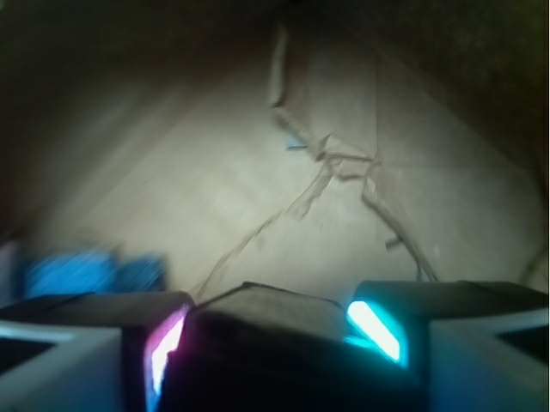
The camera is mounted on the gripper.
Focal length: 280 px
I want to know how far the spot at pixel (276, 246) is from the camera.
That's 119mm.
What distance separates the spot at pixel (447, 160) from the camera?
It's roughly 112mm from the lens.
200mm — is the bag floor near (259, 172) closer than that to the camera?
Yep
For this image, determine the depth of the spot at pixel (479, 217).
108mm from the camera.
